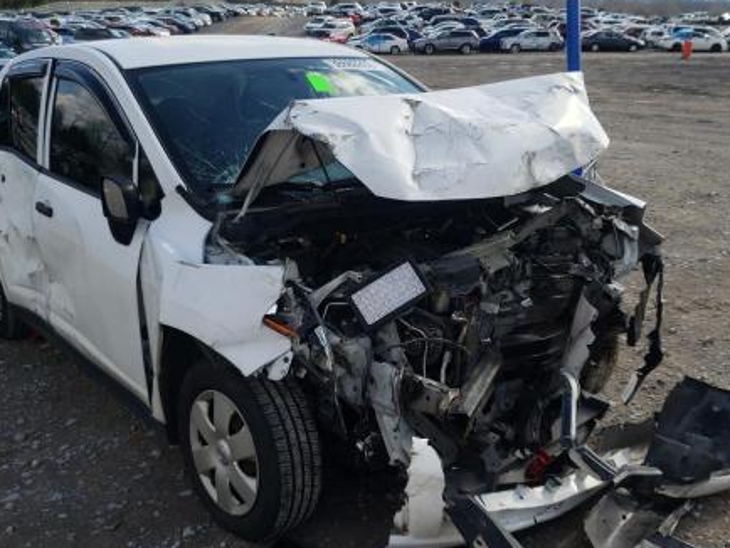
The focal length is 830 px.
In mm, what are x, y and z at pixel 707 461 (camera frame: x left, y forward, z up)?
(-1429, 3422, -783)

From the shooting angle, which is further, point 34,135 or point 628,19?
point 628,19

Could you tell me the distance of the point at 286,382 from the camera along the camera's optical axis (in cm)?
298

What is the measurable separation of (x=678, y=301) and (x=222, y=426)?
12.6 feet

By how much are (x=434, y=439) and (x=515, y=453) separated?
345mm

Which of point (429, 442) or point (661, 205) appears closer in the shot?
point (429, 442)

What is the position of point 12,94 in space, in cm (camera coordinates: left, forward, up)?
(198, 473, 100)

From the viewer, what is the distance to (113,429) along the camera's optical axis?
4.20 meters

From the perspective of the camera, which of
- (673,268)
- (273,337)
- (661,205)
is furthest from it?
(661,205)

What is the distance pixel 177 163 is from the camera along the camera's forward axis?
11.2 ft

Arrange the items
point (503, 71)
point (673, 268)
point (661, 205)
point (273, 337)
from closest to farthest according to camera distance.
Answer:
1. point (273, 337)
2. point (673, 268)
3. point (661, 205)
4. point (503, 71)

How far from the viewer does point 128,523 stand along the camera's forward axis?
343cm

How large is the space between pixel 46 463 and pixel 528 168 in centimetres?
262

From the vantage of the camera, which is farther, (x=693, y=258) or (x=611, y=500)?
(x=693, y=258)

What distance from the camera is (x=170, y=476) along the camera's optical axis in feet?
12.3

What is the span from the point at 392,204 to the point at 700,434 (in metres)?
1.71

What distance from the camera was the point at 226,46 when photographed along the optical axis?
4.31 m

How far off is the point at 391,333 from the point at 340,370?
0.22 m

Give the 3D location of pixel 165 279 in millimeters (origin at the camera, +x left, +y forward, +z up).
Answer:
(739, 3088, -23)

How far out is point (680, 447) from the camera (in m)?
3.50

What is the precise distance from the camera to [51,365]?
4976 millimetres

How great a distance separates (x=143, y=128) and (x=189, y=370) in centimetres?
105

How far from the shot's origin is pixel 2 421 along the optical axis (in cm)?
434
